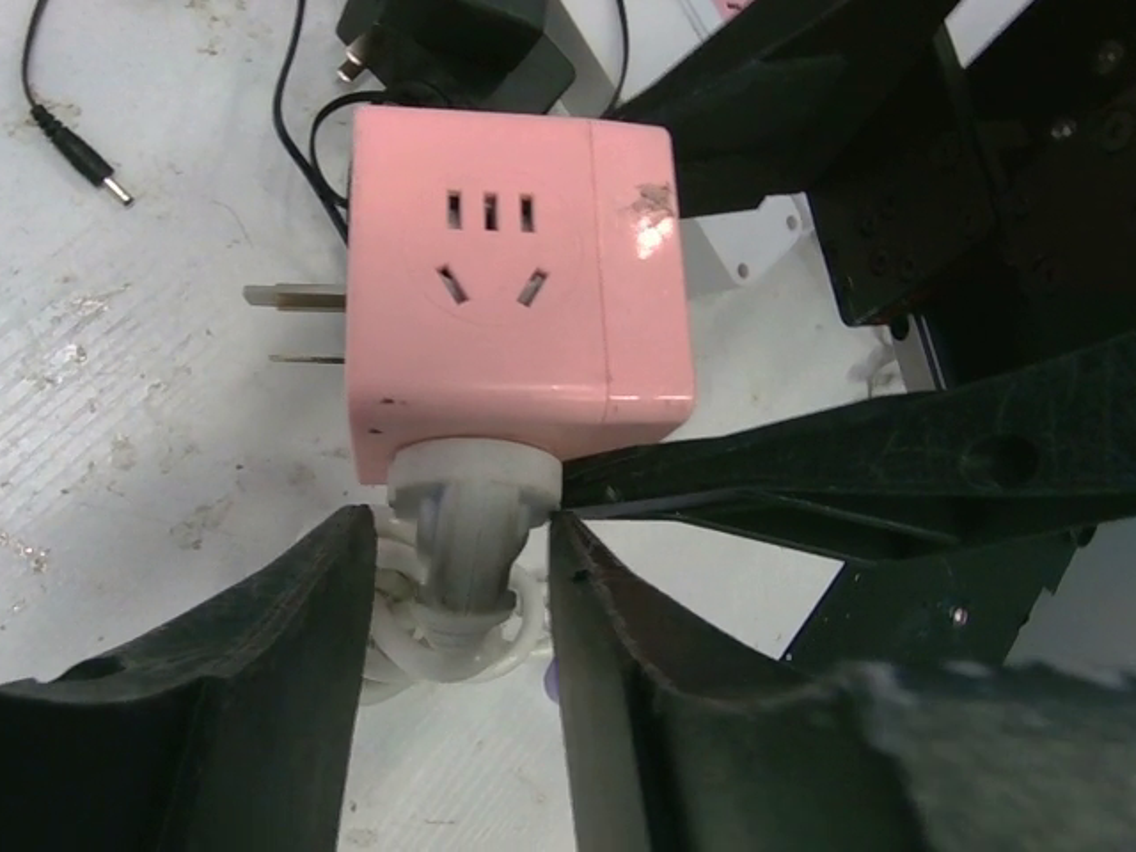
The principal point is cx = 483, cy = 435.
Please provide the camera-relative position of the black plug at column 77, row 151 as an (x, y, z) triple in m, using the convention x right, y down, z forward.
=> [-0.122, -0.085, 0.228]
